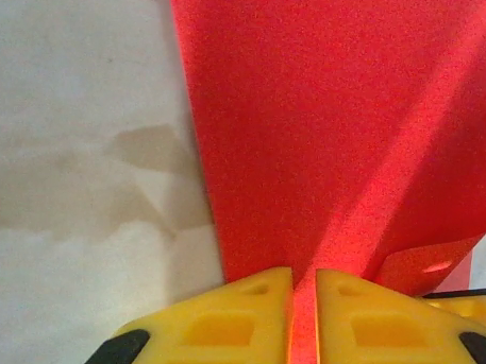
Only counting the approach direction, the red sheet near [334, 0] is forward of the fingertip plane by 1.4 cm.
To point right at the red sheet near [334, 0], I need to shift 0.6 cm to the right and 6.0 cm up.
